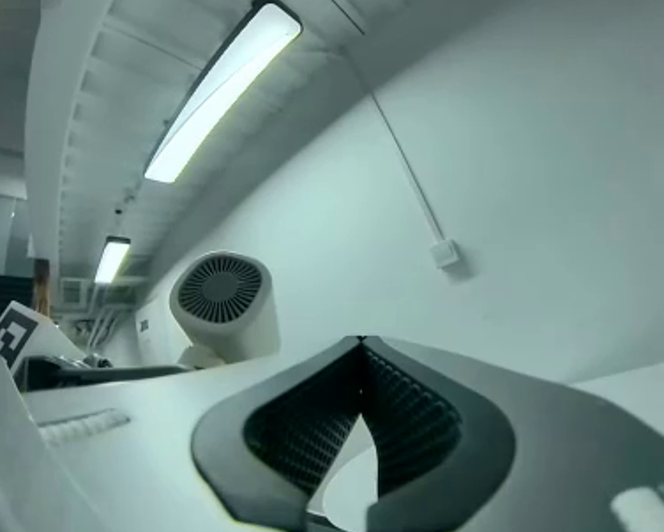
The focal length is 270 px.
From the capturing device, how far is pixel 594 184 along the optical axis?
55.9 cm

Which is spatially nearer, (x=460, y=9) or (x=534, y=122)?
(x=534, y=122)

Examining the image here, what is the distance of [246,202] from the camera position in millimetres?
1767

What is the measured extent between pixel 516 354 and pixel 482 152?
2.320 ft

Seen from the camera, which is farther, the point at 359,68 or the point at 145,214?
the point at 145,214

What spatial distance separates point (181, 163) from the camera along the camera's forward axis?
1.289 metres

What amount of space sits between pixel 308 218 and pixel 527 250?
1012 mm

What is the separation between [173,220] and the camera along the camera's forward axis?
259.2 centimetres

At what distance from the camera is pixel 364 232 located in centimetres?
114.3

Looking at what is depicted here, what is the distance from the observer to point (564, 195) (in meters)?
0.627

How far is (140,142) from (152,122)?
20.4 centimetres

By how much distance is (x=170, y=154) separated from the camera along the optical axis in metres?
1.199

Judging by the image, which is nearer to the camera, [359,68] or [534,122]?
[534,122]

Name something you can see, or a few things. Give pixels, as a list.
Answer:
- dryer [225, 304]

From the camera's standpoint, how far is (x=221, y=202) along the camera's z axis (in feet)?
6.580

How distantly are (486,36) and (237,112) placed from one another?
1.445 meters

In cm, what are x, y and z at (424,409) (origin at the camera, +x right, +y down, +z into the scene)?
(2.7, 4.5, 7.6)

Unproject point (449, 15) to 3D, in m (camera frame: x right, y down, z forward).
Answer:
(0.493, -1.088, 0.776)
